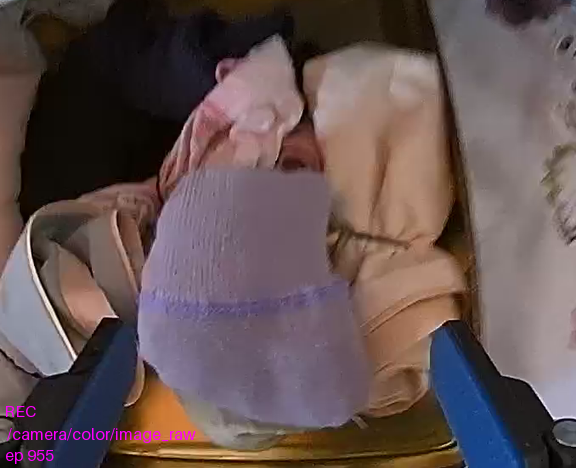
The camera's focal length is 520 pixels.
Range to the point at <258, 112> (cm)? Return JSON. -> {"answer_cm": 19}
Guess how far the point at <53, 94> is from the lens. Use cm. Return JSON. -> {"answer_cm": 25}
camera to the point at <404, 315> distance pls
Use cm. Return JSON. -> {"answer_cm": 18}
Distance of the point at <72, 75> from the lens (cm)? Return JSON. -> {"answer_cm": 25}
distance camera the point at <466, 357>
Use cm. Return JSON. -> {"answer_cm": 10}
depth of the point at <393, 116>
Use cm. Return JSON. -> {"answer_cm": 19}
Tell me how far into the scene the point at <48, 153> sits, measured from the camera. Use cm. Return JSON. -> {"answer_cm": 25}
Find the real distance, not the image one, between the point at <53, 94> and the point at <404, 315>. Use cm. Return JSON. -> {"answer_cm": 21}
